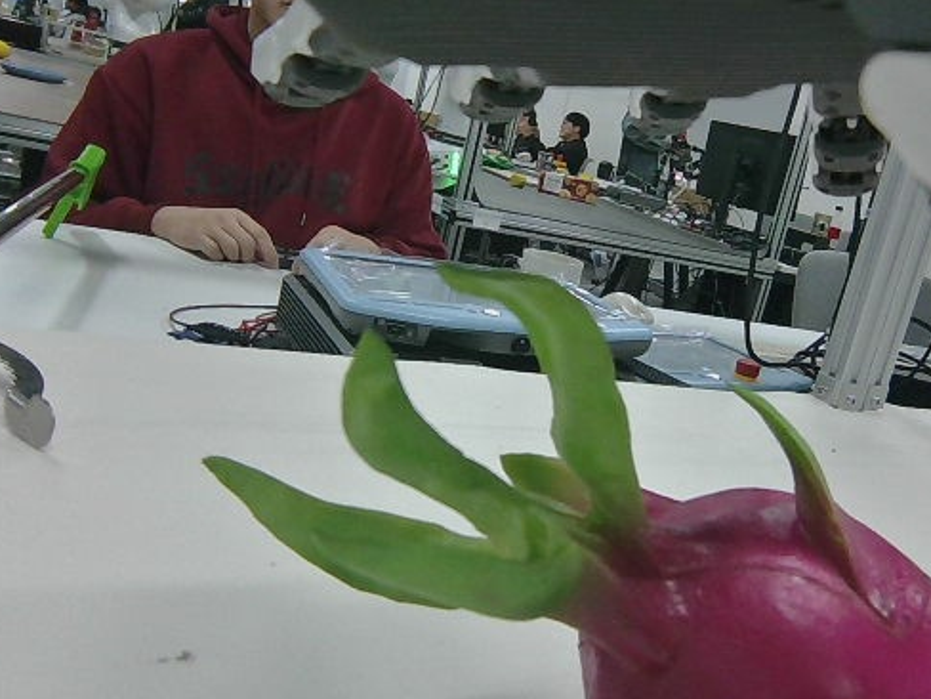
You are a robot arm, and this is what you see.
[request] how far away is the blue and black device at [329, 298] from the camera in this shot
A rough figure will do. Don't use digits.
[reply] Twenty-nine inches.
